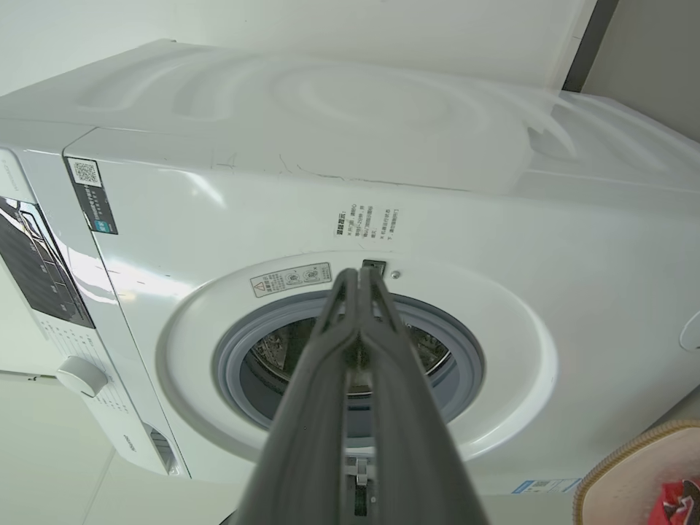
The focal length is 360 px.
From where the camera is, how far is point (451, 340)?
406 mm

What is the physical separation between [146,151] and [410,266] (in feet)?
0.788

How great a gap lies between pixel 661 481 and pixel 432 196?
0.503 meters

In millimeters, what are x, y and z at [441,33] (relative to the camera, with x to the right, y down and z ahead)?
(188, -472, 723)

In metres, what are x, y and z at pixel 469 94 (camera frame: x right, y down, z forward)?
(0.192, -0.269, 0.566)

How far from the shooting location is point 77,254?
1.048 ft

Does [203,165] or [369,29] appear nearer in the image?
[203,165]

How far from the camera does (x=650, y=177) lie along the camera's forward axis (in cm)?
35.0

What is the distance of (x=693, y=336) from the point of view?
1.258 feet

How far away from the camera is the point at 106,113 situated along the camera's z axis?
12.64 inches

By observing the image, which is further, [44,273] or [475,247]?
[44,273]

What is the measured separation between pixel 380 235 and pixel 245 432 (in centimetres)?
42.6

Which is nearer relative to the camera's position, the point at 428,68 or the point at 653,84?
the point at 653,84

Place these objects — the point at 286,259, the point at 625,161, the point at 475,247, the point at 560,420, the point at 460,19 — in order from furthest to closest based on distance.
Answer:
the point at 460,19
the point at 560,420
the point at 625,161
the point at 286,259
the point at 475,247

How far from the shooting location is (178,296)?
34.4 cm

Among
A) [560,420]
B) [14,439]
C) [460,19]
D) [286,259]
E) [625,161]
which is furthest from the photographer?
[14,439]

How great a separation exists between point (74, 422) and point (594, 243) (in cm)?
141.6

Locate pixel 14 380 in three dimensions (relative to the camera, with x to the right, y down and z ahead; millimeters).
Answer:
(-1136, 400, 1190)

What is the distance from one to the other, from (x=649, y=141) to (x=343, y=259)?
1.513 feet

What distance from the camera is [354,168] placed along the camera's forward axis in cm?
28.6

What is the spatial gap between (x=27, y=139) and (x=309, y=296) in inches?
10.36

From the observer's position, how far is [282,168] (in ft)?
0.889

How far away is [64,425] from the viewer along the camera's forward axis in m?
1.082
